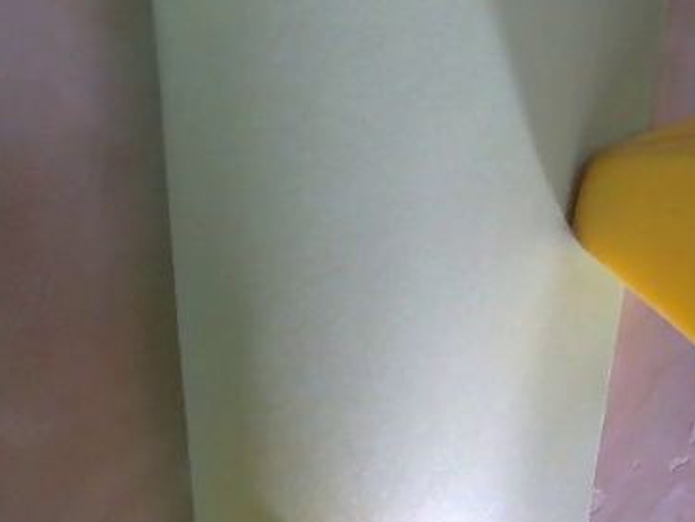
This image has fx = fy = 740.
> Give an estimate of the distance between the paper at (387, 212) and point (6, 400). Give it in meters. Use a full sentence.
Measured point to point, the paper at (387, 212) and point (6, 400) are 0.050 m apart.
> So is point (25, 381) further from the camera than 0.044 m, would you say?
Yes.
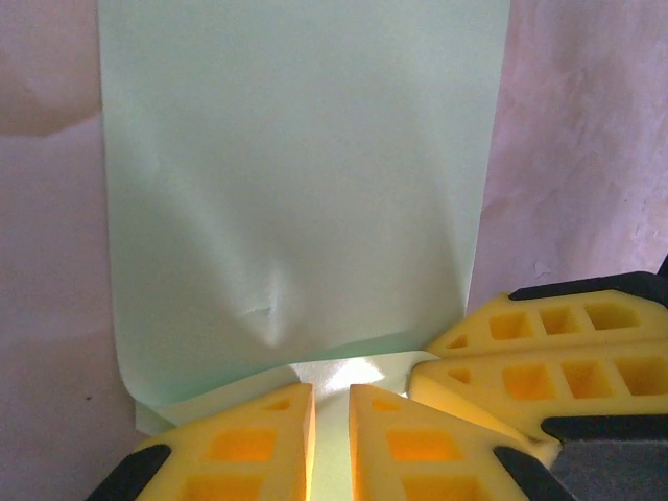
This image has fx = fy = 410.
> Give an estimate of the distance between point (446, 63) and the paper at (292, 177). Give it in meters. Use a full sentence.
Measured point to point, point (446, 63) and the paper at (292, 177) are 0.053 m apart.
> So is the paper at (292, 177) further from the camera than 0.2 m, would you say?
No.
